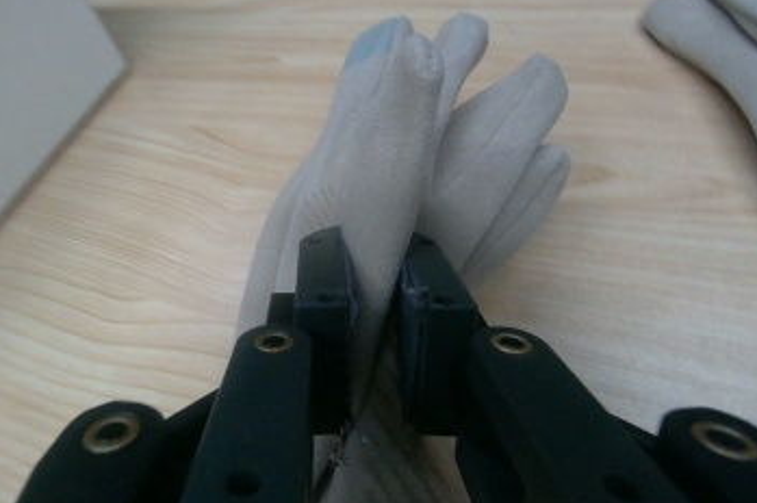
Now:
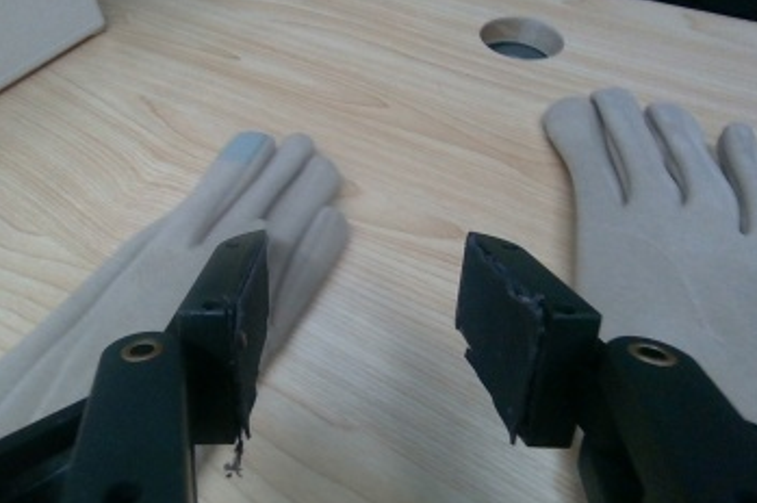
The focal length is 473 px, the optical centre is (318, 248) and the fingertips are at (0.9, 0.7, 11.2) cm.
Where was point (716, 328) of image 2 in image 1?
out of view
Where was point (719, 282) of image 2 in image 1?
out of view
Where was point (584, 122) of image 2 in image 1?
[699, 12]
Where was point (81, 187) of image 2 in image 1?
[168, 237]
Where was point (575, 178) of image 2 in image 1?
[720, 75]
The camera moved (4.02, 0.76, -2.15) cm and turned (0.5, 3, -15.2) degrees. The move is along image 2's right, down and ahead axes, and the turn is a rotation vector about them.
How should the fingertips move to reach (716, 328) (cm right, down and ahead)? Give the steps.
Same point in image 1: out of view, so can't triangulate
Depth: about 15.5 cm
Right of the camera: about 13.2 cm
Down from the camera: about 2.6 cm
Offset = (right, down, depth) - fingertips = (13.2, 2.6, 15.5) - (0.9, 0.7, 11.2) = (12.3, 1.9, 4.3) cm
Between the fingers? no
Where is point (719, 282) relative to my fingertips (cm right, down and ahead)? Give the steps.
Same point in image 1: out of view, so can't triangulate
Depth: about 16.4 cm
Right of the camera: about 14.1 cm
Down from the camera: about 1.2 cm
Offset = (right, down, depth) - fingertips = (14.1, 1.2, 16.4) - (0.9, 0.7, 11.2) = (13.2, 0.5, 5.2) cm
Between the fingers? no
